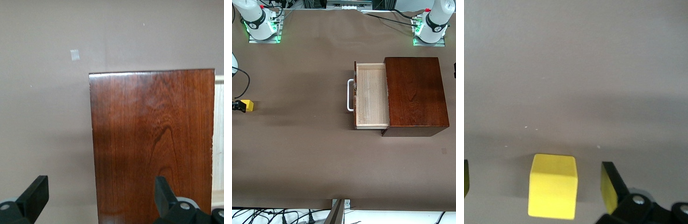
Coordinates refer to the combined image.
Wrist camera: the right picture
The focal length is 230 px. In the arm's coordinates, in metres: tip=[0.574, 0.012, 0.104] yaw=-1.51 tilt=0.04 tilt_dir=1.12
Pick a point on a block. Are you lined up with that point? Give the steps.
Block: at (554, 185)
Where the gripper would land: (545, 125)
Offset right in the image ≈ 0.011 m
Offset up in the image ≈ -0.046 m
Image right, in the arm's axes = (cos(yaw), sin(yaw)) = (cos(-1.51), sin(-1.51)) = (0.061, -0.998)
Image up, in the arm's axes = (-sin(yaw), cos(yaw)) = (0.998, 0.061)
Move = offset right · image right + offset up · image up = 0.011 · (0.061, -0.998) + (-0.046) · (0.998, 0.061) = (-0.045, -0.014) m
Goal = tip + move = (0.574, 0.012) + (-0.045, -0.014) = (0.529, -0.002) m
Distance to move = √((-0.045)² + (-0.014)²) = 0.047 m
Lined up (within 0.02 m)? 0.047 ≥ 0.02, so no
